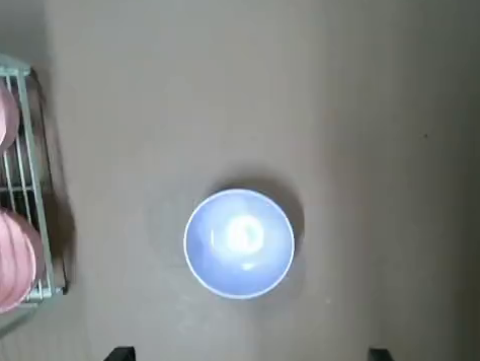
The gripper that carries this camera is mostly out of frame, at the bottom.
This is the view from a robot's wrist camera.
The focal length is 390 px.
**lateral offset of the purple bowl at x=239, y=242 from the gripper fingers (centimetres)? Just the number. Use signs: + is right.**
-4.5

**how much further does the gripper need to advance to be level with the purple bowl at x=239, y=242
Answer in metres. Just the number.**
0.367

